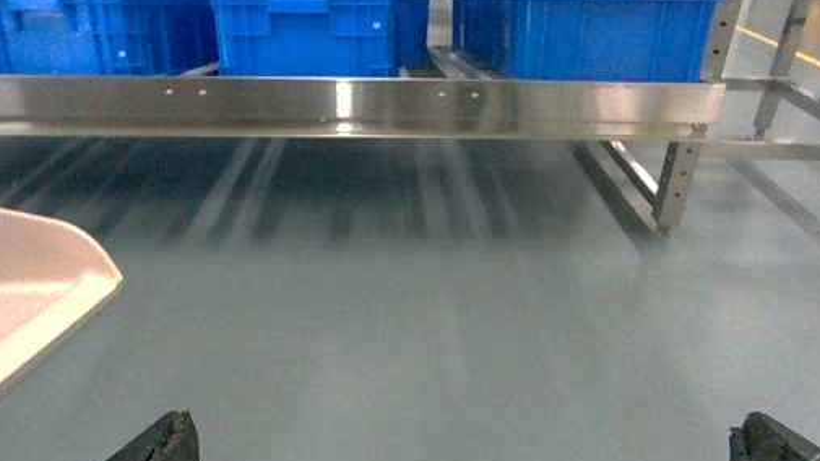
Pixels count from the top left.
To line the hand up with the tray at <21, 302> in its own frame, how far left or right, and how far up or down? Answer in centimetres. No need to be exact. 19 to the left, 8 down
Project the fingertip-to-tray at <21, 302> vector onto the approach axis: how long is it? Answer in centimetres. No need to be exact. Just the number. 18
